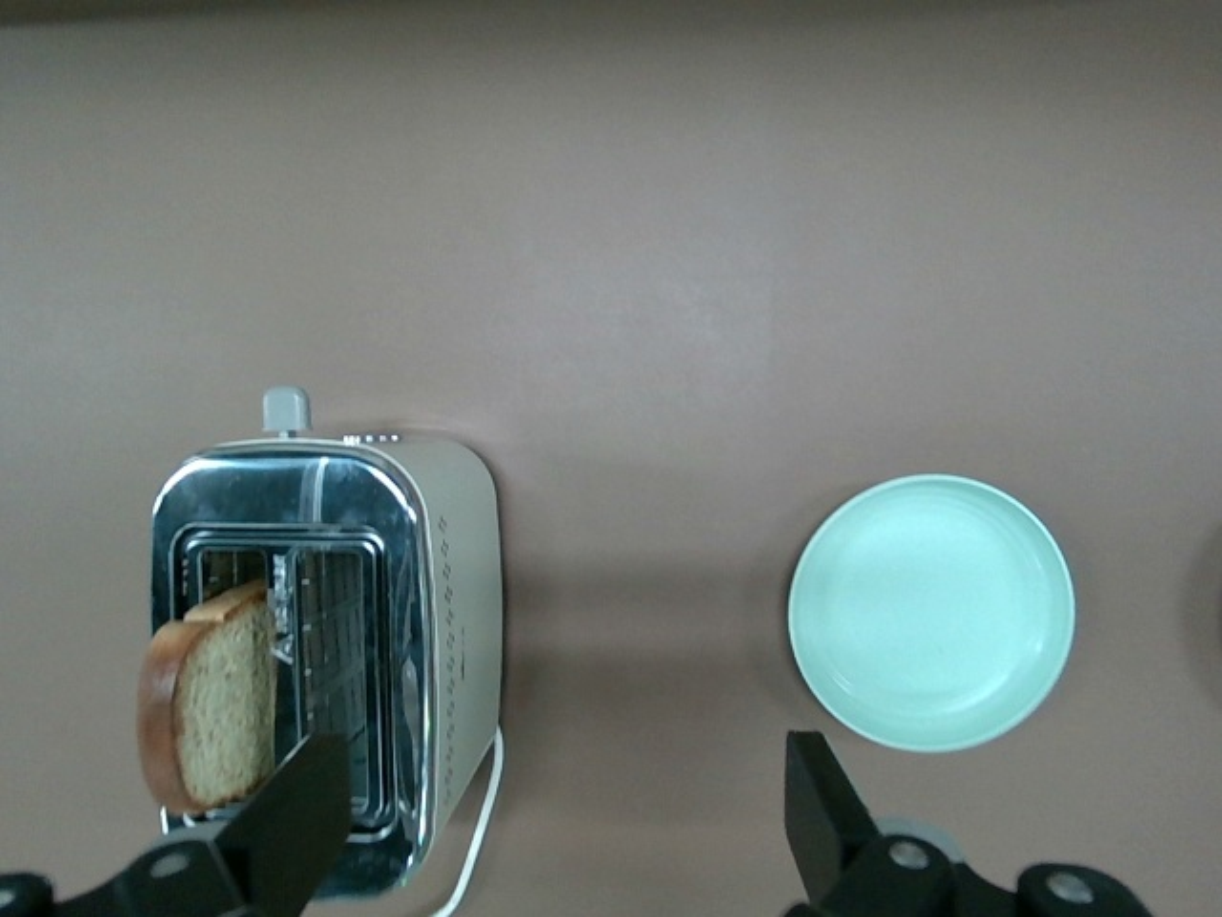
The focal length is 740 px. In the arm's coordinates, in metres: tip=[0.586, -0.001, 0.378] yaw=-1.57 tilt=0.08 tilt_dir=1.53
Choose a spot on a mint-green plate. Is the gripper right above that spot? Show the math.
Mint-green plate: at (930, 597)
Going straight down, the gripper lands at: (645, 505)
Offset right in the image ≈ 0.207 m
Offset up in the image ≈ -0.067 m
Image right, in the arm's axes = (cos(yaw), sin(yaw)) = (cos(-1.57), sin(-1.57)) = (0.001, -1.000)
Image up, in the arm's axes = (-sin(yaw), cos(yaw)) = (1.000, 0.001)
Move = offset right × image right + offset up × image up = 0.207 × (0.001, -1.000) + (-0.067) × (1.000, 0.001) = (-0.067, -0.207) m
Target = tip + move = (0.586, -0.001) + (-0.067, -0.207) = (0.519, -0.208) m
Distance to move = √((-0.067)² + (-0.207)²) = 0.218 m
Lined up (within 0.02 m)? 0.218 ≥ 0.02, so no
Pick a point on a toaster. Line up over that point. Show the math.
Toaster: at (371, 535)
Going straight down, the gripper lands at: (645, 505)
Offset right in the image ≈ -0.133 m
Offset up in the image ≈ 0.010 m, after correcting for the viewing angle (in raw pixels, the point is below the landing spot)
Image right, in the arm's axes = (cos(yaw), sin(yaw)) = (cos(-1.57), sin(-1.57)) = (0.001, -1.000)
Image up, in the arm's axes = (-sin(yaw), cos(yaw)) = (1.000, 0.001)
Move = offset right × image right + offset up × image up = -0.133 × (0.001, -1.000) + 0.010 × (1.000, 0.001) = (0.010, 0.133) m
Target = tip + move = (0.586, -0.001) + (0.010, 0.133) = (0.596, 0.132) m
Distance to move = √(0.010² + 0.133²) = 0.133 m
Lined up before the move (within 0.02 m)? 0.133 ≥ 0.02, so no
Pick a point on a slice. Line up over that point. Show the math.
Slice: at (205, 711)
Going straight down, the gripper lands at: (645, 505)
Offset right in the image ≈ -0.209 m
Offset up in the image ≈ -0.072 m
Image right, in the arm's axes = (cos(yaw), sin(yaw)) = (cos(-1.57), sin(-1.57)) = (0.001, -1.000)
Image up, in the arm's axes = (-sin(yaw), cos(yaw)) = (1.000, 0.001)
Move = offset right × image right + offset up × image up = -0.209 × (0.001, -1.000) + (-0.072) × (1.000, 0.001) = (-0.072, 0.209) m
Target = tip + move = (0.586, -0.001) + (-0.072, 0.209) = (0.514, 0.208) m
Distance to move = √((-0.072)² + 0.209²) = 0.221 m
Lined up before the move (within 0.02 m)? 0.221 ≥ 0.02, so no
